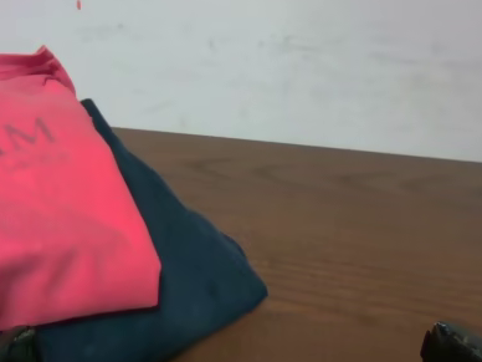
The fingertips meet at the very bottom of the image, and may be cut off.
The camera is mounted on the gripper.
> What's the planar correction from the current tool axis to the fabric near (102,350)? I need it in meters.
0.071 m left / 0.096 m down
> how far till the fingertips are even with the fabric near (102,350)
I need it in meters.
0.090 m
